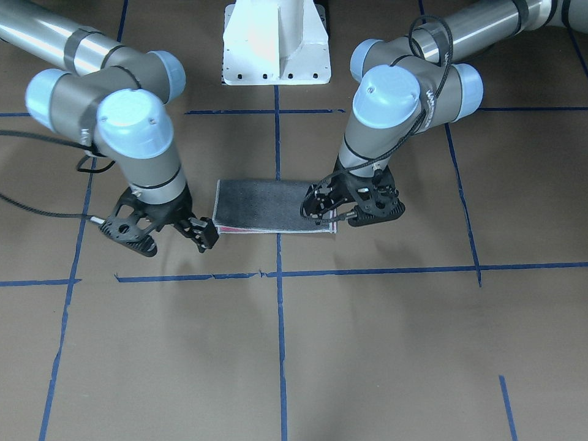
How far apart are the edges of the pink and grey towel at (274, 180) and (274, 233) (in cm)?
11.4
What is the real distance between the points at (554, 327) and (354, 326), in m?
0.386
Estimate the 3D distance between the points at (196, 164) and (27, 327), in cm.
44.6
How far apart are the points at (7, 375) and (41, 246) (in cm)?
24.0
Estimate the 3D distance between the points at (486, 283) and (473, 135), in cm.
36.2
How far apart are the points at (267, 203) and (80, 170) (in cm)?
40.7
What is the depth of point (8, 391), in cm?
72.9
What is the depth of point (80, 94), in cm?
51.3
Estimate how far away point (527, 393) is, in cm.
75.7
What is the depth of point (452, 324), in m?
0.809
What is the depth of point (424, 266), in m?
0.851
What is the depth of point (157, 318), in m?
0.789
